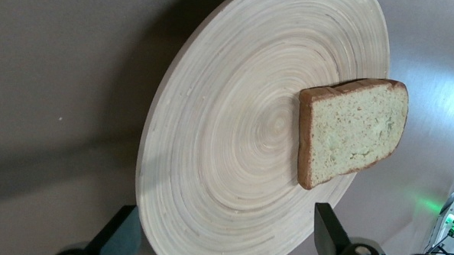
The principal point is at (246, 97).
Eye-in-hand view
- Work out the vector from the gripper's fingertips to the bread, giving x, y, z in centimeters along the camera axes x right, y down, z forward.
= (12.5, -3.6, 15.8)
